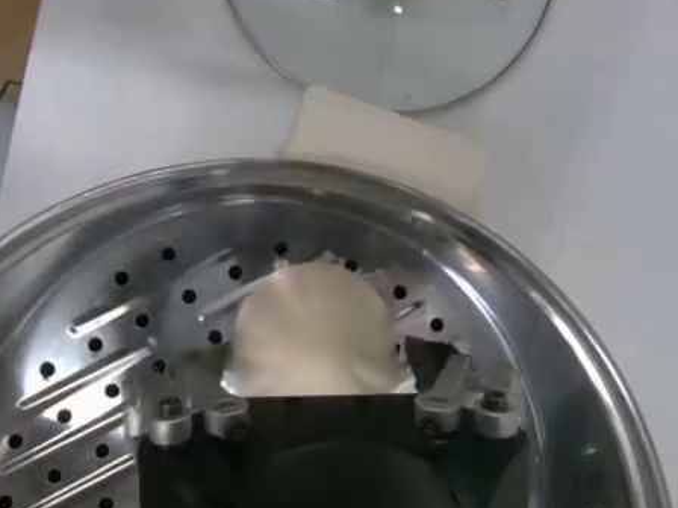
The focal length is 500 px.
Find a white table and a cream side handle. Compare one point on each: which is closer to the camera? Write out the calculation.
White table: pixel (636, 215), depth ≈ 41.7 cm
Cream side handle: pixel (380, 142), depth ≈ 19.2 cm
Comparison: 19.2 < 41.7
Closer to the camera: cream side handle
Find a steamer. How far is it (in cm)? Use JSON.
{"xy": [46, 277], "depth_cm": 21.9}
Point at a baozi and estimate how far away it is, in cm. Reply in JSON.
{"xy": [314, 336], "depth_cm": 22.7}
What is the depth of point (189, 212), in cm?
23.6
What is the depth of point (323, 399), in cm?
16.3
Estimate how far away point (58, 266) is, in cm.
22.0
